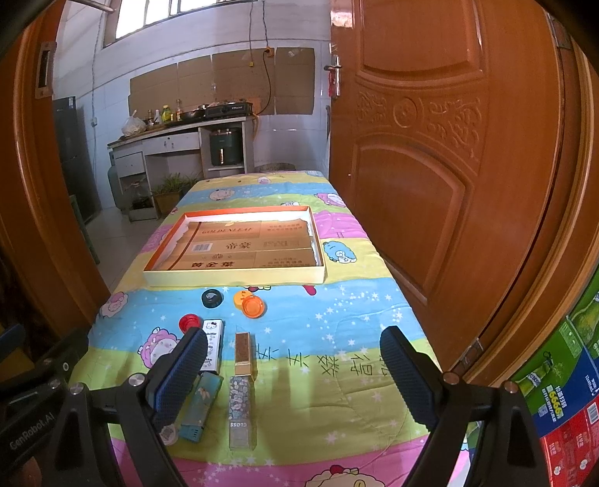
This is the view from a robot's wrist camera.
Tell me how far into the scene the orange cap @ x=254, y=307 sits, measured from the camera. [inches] 12.3 inches.
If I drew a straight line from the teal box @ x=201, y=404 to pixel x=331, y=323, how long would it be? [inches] 7.5 inches.
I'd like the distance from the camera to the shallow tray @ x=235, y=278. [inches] 13.8 inches.
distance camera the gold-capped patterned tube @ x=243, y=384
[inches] 8.2 inches.
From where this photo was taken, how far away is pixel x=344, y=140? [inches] 34.2 inches.
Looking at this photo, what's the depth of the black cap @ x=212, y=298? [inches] 12.7 inches.
